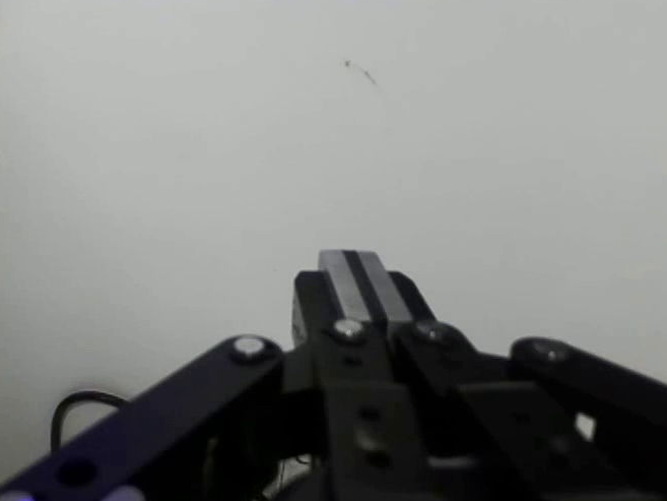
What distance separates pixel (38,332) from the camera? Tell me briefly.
Depth: 18.1 inches.

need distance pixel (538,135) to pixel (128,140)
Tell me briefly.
Somewhere around 8.5 inches.

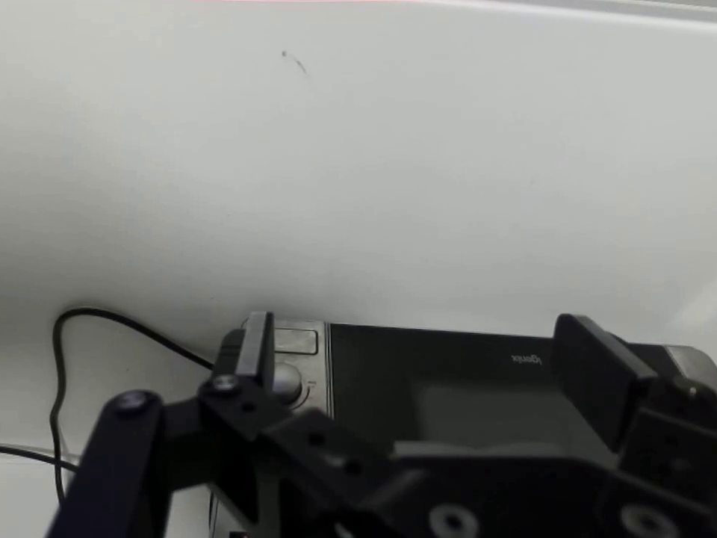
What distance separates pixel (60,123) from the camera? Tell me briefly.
Depth: 13.1 inches.

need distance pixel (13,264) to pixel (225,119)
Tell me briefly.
Somewhere around 9.3 inches.

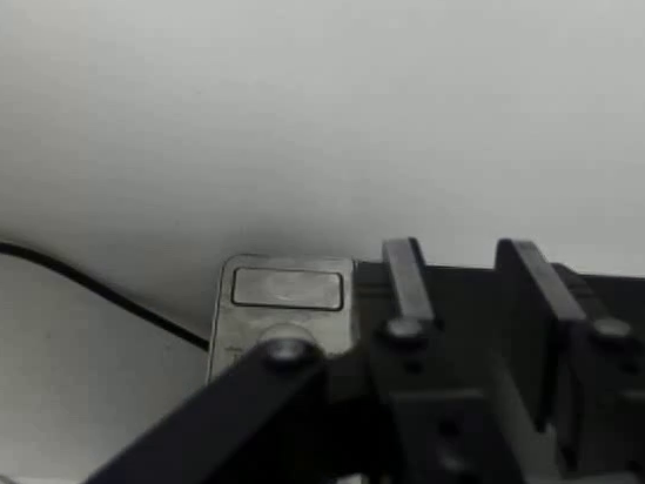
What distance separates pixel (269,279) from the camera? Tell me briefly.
Depth: 17.6 inches.

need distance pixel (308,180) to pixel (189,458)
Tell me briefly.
Somewhere around 13.7 inches.

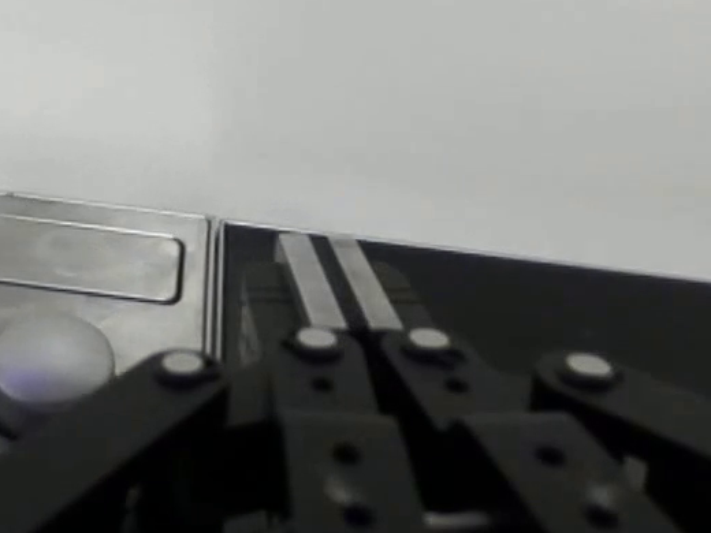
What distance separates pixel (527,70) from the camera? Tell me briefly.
Depth: 10.8 inches.

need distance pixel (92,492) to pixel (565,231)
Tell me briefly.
Somewhere around 9.5 inches.

